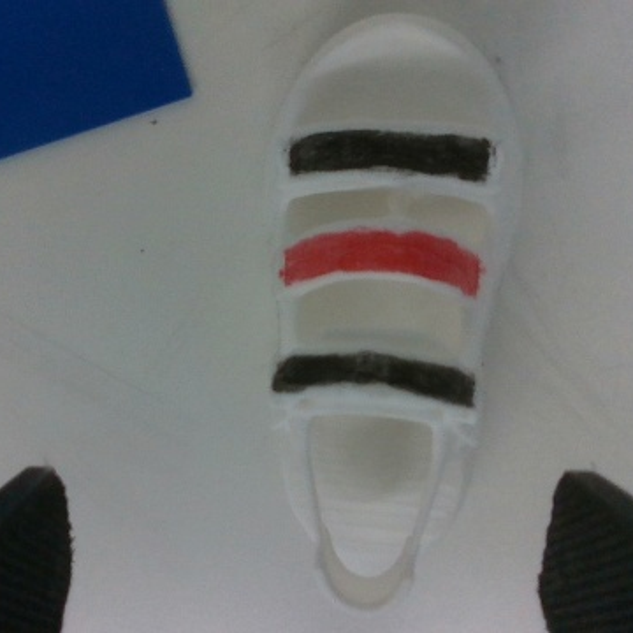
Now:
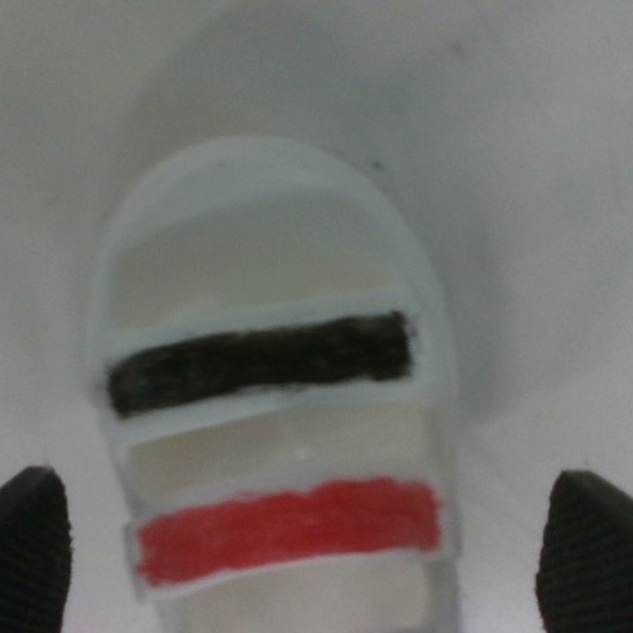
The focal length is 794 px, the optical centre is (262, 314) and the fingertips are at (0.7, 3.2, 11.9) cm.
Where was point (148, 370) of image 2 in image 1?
[317, 145]
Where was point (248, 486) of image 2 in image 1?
[364, 224]
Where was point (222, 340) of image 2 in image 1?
[369, 134]
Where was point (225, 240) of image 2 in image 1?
[387, 78]
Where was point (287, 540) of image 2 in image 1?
[381, 259]
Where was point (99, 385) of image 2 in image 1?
[285, 157]
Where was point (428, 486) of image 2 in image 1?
[478, 257]
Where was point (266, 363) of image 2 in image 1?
[393, 153]
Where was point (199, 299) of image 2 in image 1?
[359, 111]
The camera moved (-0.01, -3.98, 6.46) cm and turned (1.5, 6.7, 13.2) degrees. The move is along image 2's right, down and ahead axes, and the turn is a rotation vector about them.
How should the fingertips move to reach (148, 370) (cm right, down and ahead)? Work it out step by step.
Same point in image 1: (317, 145)
Lens distortion: small
With the camera's turn undone = (317, 145) rotated by (-1.5, -6.7, -13.2) degrees = (187, 169)
Disparity in y = 169 - 370 = -201 px
Pixels from centre = 169 - 314 = -145 px
Depth = (focal length · move down - pixels from centre · move ahead) / disparity = (794 · (-3.98) - (-145) · 6.46) / (-201) = (-3160.12 - (-936.7)) / (-201) = -2223.42 / (-201) = 11.1 cm
Right of the camera = (x - centre x) · depth / focal length = (148 - 262) · 11.1 / 794 = -1.6 cm
Down from the camera = (y - centre y) · depth / focal length = (370 - 314) · 11.1 / 794 = 0.8 cm
From the fingertips = (right, down, depth) - fingertips = (-1.6, 0.8, 11.1) - (0.7, 3.2, 11.9) = (-2.3, -2.4, -0.8) cm
Would the fingertips close on that exact spot? no
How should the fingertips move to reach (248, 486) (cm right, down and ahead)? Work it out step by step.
Same point in image 1: (364, 224)
Lens distortion: small
With the camera's turn undone = (364, 224) rotated by (-1.5, -6.7, -13.2) degrees = (251, 235)
Disparity in y = 235 - 486 = -251 px
Pixels from centre = 235 - 314 = -79 px
Depth = (focal length · move down - pixels from centre · move ahead) / disparity = (794 · (-3.98) - (-79) · 6.46) / (-251) = (-3160.12 - (-510.34)) / (-251) = -2649.78 / (-251) = 10.6 cm
Right of the camera = (x - centre x) · depth / focal length = (248 - 262) · 10.6 / 794 = -0.2 cm
Down from the camera = (y - centre y) · depth / focal length = (486 - 314) · 10.6 / 794 = 2.3 cm
From the fingertips = (right, down, depth) - fingertips = (-0.2, 2.3, 10.6) - (0.7, 3.2, 11.9) = (-0.9, -0.9, -1.3) cm
Would the fingertips close on that exact spot? maybe
